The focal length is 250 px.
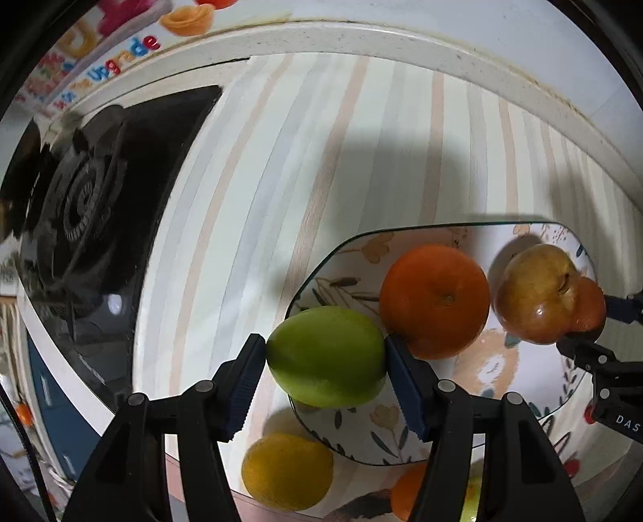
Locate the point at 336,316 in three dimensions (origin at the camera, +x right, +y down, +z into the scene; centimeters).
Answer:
(0.6, 2.0, 11.0)

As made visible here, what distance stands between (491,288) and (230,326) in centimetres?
19.6

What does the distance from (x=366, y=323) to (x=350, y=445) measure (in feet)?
0.303

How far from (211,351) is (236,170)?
151mm

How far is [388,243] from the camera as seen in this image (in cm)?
14.5

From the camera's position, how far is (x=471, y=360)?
146mm

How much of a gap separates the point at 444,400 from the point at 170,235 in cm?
22.7

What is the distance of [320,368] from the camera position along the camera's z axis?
0.315 ft

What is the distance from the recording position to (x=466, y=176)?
0.548ft

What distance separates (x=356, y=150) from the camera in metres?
0.179

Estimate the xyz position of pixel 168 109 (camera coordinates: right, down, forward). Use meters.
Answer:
(-0.193, -0.203, 0.209)

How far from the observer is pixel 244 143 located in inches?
7.50

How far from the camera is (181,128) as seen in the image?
20.1 centimetres

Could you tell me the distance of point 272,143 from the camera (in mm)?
187

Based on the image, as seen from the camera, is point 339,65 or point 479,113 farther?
point 339,65

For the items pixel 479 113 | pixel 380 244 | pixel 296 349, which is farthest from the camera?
pixel 479 113

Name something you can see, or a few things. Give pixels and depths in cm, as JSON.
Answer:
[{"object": "striped worktop", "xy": [282, 161], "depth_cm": 18.4}, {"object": "orange", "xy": [435, 301], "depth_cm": 10.7}, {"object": "green fruit", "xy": [325, 357], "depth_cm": 9.7}, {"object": "lemon", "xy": [288, 469], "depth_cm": 11.1}]

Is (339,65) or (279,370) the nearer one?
(279,370)
